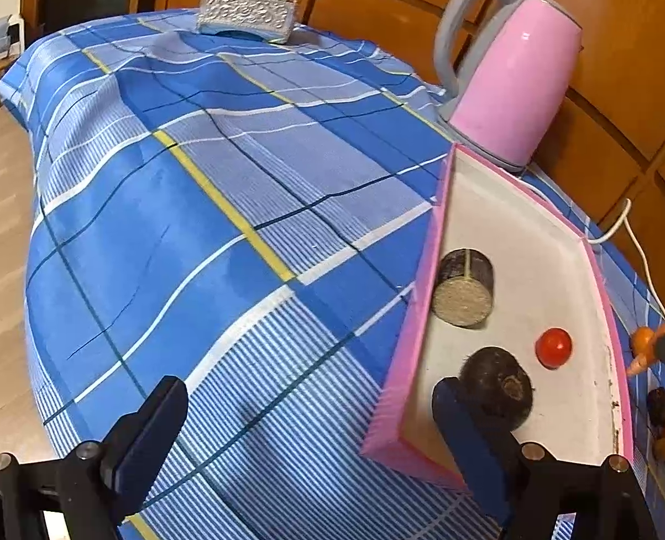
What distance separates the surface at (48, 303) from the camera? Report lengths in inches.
Around 6 in.

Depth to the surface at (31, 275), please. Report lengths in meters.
Around 0.17 m.

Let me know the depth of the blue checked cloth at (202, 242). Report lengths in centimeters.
Around 17 cm.

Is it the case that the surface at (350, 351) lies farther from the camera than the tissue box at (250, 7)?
No.

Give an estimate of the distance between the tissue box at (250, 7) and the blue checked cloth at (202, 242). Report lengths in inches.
Around 20 in.

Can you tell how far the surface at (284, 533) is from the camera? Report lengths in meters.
Around 0.13 m.

